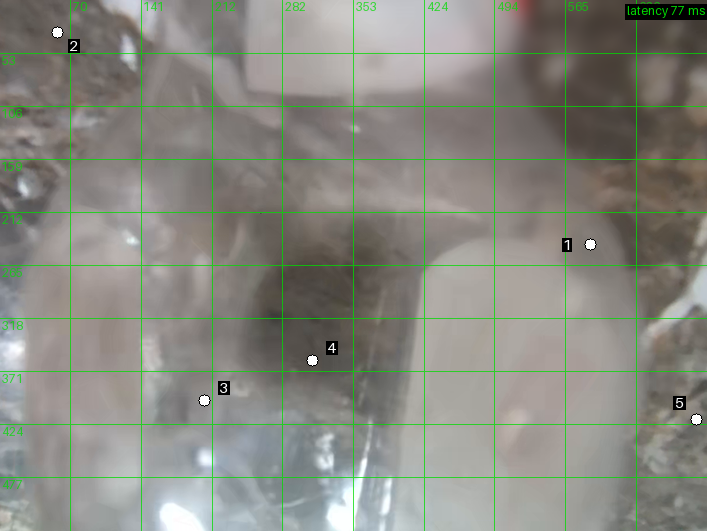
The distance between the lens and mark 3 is 9.2 cm.
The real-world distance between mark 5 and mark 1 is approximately 6.2 cm.
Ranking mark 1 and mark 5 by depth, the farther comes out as mark 5.
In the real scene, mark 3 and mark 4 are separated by 2.9 cm, point to point.
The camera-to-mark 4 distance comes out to 9.4 cm.
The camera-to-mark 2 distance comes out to 6.5 cm.
